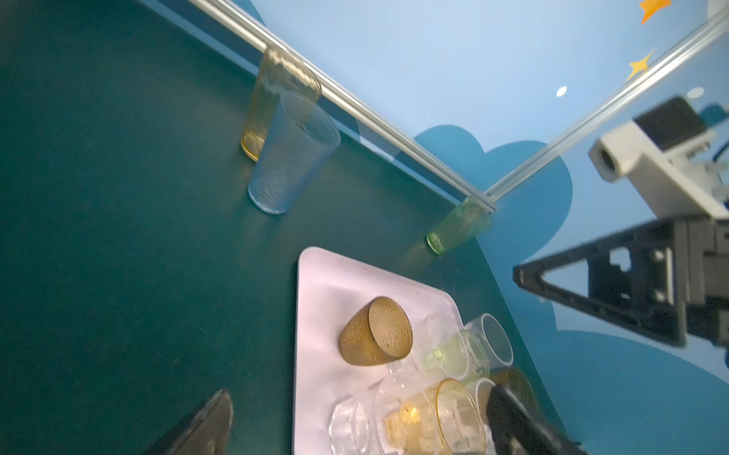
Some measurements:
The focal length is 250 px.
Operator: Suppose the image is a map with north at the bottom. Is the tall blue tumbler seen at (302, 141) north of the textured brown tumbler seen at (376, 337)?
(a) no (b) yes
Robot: a
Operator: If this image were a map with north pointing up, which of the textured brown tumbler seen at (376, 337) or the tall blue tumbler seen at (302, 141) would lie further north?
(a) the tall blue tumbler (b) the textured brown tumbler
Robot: a
